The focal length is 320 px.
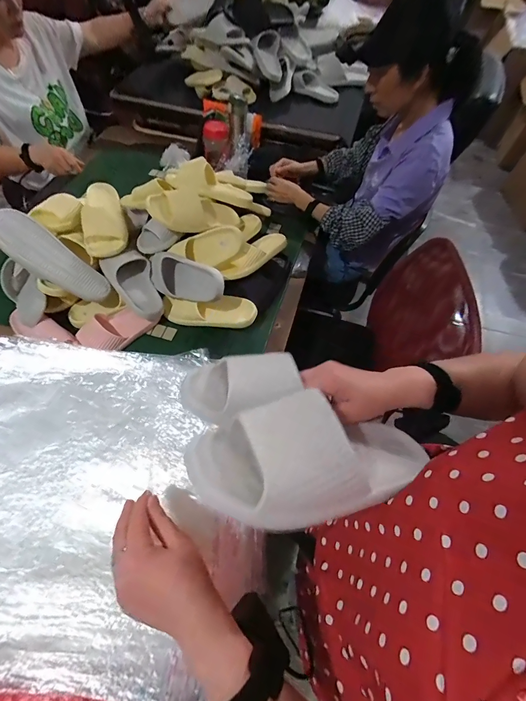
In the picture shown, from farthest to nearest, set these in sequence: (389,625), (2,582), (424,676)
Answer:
(2,582), (389,625), (424,676)

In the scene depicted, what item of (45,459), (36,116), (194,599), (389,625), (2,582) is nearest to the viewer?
(389,625)

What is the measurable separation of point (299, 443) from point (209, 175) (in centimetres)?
91.2

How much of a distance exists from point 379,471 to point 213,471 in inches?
7.01

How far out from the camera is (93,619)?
0.351 meters

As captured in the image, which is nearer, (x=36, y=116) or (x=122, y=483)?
(x=122, y=483)

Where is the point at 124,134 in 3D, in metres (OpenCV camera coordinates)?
(-0.683, -1.066, 1.597)

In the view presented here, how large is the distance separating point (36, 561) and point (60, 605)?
0.191 feet

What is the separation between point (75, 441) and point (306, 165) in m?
1.268

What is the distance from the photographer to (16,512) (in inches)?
15.64

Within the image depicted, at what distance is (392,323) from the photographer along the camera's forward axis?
1.080m

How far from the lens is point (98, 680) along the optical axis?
34.1cm

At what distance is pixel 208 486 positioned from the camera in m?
0.269

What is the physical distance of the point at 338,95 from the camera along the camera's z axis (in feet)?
5.166

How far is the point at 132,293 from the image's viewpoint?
2.818 feet

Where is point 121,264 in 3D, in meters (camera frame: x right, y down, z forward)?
(-0.377, -0.229, 0.865)

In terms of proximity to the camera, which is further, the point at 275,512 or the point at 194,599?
the point at 194,599

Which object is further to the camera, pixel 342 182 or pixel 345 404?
pixel 342 182

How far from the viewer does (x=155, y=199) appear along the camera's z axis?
2.679 ft

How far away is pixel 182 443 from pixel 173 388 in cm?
8.2

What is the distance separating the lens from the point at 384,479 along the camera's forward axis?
33.5 cm

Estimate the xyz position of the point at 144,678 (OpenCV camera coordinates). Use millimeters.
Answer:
(-126, 350, 346)

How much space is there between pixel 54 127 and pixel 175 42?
29.53 inches
